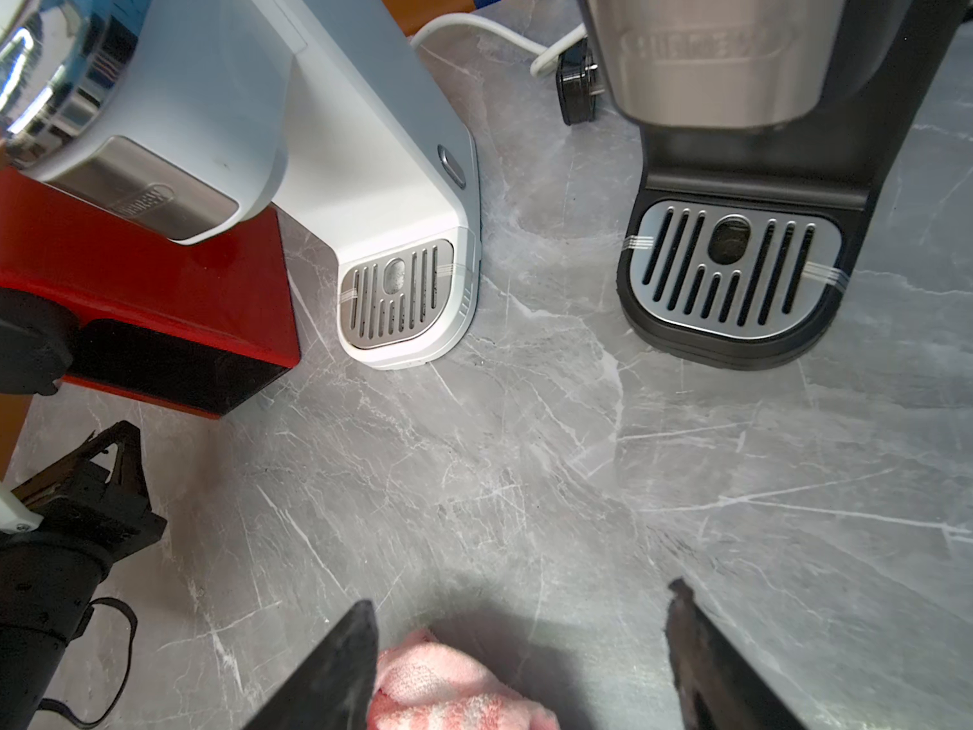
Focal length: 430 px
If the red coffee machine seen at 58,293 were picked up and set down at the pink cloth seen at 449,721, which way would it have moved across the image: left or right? Right
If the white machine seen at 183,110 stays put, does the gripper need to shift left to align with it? Yes
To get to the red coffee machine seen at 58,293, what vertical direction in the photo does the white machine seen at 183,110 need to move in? Down
